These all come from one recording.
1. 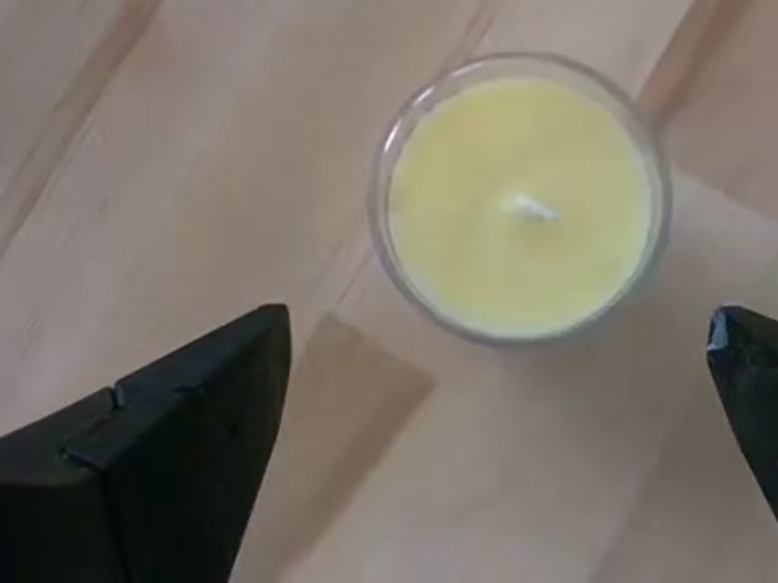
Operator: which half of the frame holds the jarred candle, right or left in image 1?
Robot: right
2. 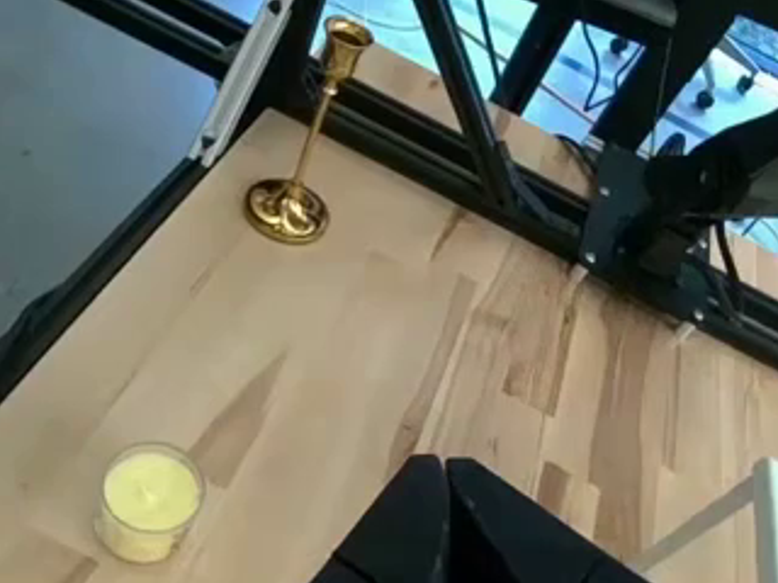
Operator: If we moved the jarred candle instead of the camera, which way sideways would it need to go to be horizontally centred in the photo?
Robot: right
